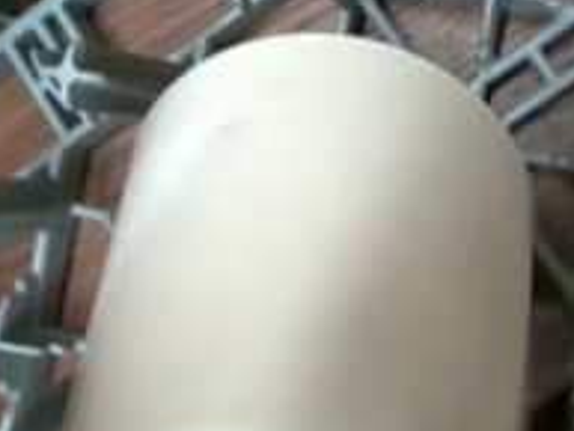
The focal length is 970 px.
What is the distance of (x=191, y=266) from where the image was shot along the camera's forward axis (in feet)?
0.43

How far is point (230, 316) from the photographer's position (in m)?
0.13

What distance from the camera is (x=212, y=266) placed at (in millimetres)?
131

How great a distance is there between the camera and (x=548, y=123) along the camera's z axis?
0.795ft

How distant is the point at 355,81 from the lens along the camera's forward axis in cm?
14.4

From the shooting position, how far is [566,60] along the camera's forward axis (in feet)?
0.79

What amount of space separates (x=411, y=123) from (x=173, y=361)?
0.05 meters

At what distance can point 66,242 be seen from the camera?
278 millimetres

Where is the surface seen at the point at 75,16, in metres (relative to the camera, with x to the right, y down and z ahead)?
(-0.061, -0.057, 0.270)

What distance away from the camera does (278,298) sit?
0.13 meters

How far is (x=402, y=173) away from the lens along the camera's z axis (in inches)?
5.39

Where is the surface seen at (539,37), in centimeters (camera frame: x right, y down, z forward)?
(6.2, -4.4, 23.7)

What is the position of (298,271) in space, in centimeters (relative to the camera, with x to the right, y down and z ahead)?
(0.1, 0.7, 12.7)
